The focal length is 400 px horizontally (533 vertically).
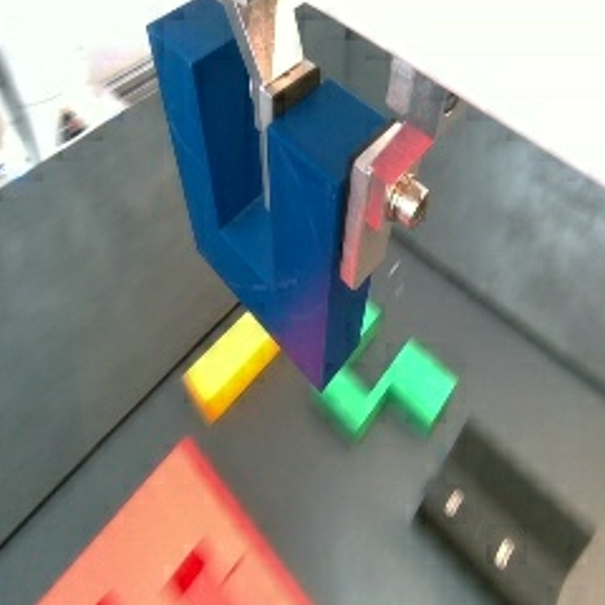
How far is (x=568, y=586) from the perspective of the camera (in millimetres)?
345

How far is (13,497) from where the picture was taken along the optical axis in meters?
0.363

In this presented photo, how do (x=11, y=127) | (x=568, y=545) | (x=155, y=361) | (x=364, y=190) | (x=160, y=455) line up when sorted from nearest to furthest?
(x=364, y=190) < (x=568, y=545) < (x=160, y=455) < (x=155, y=361) < (x=11, y=127)

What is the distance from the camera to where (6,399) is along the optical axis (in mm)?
361

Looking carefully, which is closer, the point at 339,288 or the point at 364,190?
the point at 364,190

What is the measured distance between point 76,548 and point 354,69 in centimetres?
56.8

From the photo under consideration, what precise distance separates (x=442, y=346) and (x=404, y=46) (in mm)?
425

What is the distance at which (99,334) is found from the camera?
1.332 ft

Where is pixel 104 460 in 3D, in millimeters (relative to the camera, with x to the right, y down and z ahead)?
(-205, 123, 403)

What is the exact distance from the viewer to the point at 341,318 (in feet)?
0.579

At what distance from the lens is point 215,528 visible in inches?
12.59

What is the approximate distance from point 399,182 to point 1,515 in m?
0.429

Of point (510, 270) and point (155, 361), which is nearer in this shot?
point (155, 361)

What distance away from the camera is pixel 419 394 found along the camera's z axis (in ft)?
1.329

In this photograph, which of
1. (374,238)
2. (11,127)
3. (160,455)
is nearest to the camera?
(374,238)

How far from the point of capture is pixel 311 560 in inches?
14.03

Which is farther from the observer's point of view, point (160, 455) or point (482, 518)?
point (160, 455)

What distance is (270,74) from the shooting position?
135 mm

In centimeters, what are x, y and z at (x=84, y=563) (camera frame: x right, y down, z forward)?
(-17.2, 15.5, 30.6)

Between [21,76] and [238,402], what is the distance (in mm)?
371

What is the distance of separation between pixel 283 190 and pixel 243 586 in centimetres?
25.8

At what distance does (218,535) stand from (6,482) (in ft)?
0.699

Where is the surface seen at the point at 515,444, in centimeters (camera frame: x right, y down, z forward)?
(22.1, 11.1, 40.8)
